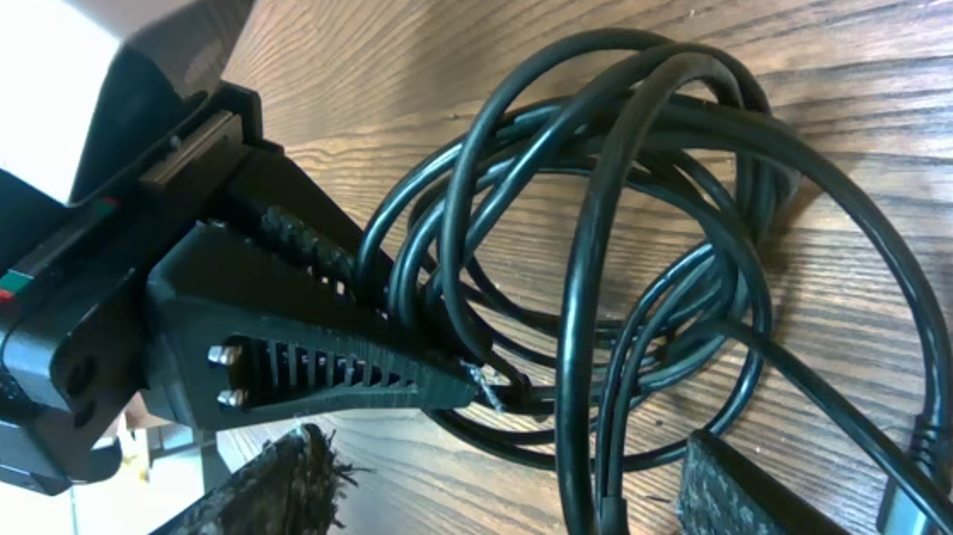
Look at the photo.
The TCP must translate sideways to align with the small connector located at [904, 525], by 9.0 centimetres to the right.
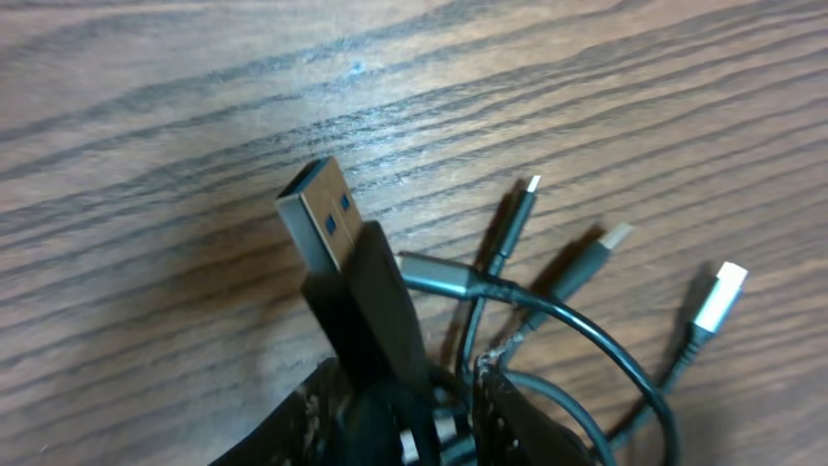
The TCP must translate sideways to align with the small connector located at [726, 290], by 12.7 centimetres to the right.
